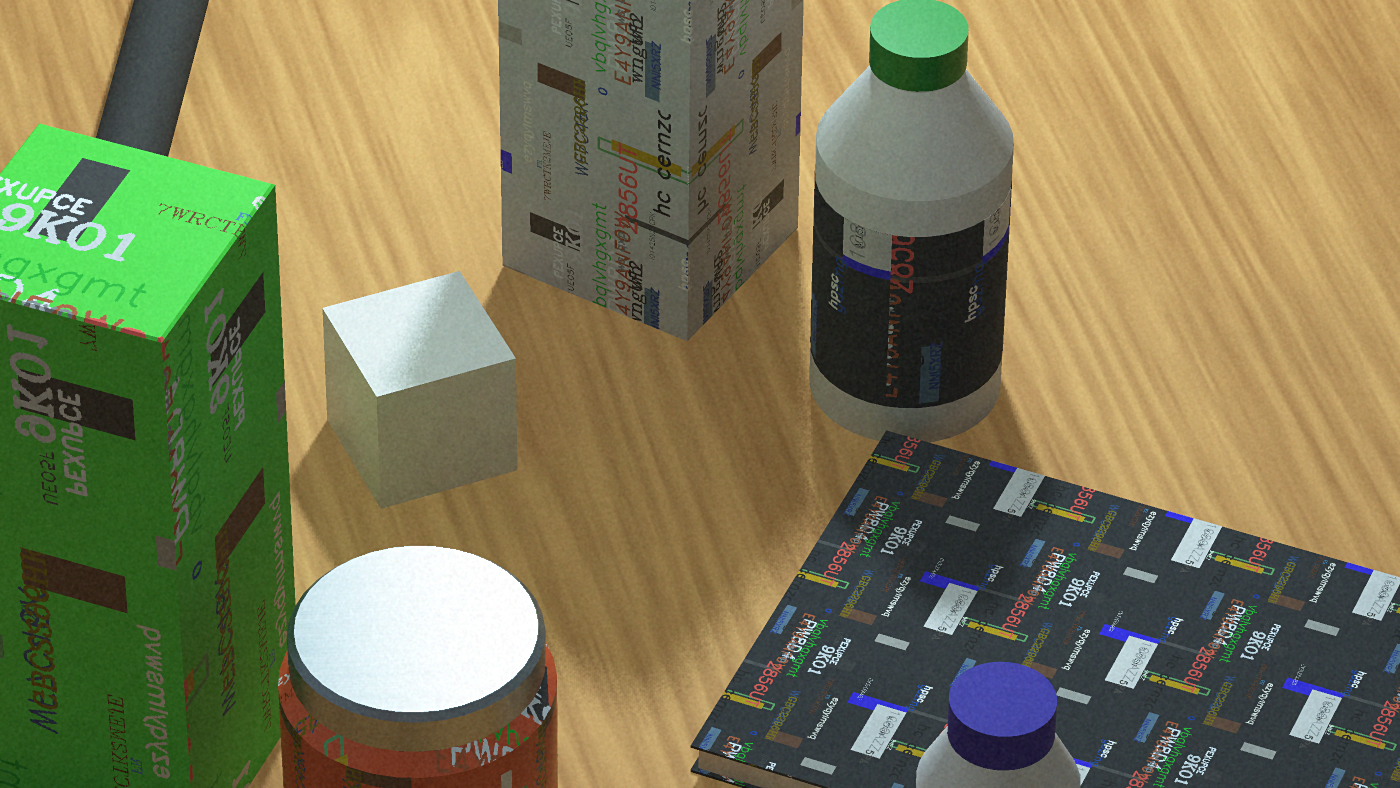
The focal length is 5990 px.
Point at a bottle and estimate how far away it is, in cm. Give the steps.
Pixel: (911, 235)
Edge pixels: (814, 216), (1009, 224)
Size in the image = sqrt((1009 - 814)^2 + (224 - 216)^2) = 195 px
Physical size: about 6.1 cm
Depth = focal length * physical size / size in the image = 5990 * 6.1 / 195 = 187.4 cm
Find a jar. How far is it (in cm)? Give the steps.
Pixel: (418, 677)
Edge pixels: (281, 667), (554, 667)
Size in the image = 554 - 281 = 273 px
Physical size: about 7.7 cm
Depth = focal length * physical size / size in the image = 5990 * 7.7 / 273 = 168.9 cm
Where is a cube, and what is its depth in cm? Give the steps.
Pixel: (420, 389)
Edge pixels: (394, 288), (448, 489)
Size in the image = sqrt((448 - 394)^2 + (489 - 288)^2) = 208 px
Physical size: about 6.5 cm
Depth = focal length * physical size / size in the image = 5990 * 6.5 / 208 = 187.2 cm
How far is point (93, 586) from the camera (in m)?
1.684
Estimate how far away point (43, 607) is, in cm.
169.8
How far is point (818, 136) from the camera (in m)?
1.848
